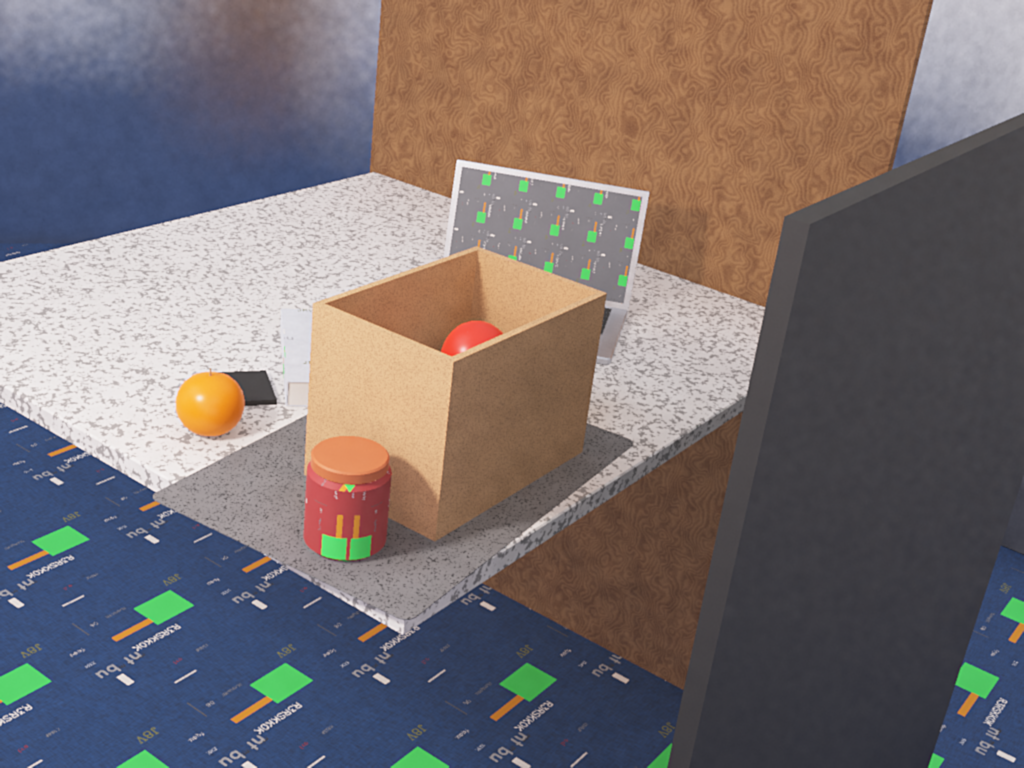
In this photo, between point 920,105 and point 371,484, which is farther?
point 920,105

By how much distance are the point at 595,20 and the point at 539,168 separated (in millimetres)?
296

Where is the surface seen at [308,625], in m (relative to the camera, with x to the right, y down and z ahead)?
(-0.411, 0.488, 2.606)

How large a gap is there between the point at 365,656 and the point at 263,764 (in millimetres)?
353

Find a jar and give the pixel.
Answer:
[347, 498]

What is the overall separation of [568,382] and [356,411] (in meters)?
0.271

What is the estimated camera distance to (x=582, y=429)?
1.633 m

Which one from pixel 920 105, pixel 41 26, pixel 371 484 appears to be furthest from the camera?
pixel 920 105

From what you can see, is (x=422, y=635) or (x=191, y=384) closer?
(x=191, y=384)

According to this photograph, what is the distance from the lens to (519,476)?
5.046 feet

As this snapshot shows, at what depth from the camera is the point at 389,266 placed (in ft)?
7.140

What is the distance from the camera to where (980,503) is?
5.958 ft

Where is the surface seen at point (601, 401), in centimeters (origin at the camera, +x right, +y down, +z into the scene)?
(12.5, 2.4, 179.8)

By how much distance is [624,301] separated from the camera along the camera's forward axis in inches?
82.12

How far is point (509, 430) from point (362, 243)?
0.877 metres

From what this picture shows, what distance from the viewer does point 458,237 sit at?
2.112m

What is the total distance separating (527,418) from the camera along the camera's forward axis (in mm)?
1505

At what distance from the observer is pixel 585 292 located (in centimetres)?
156.8
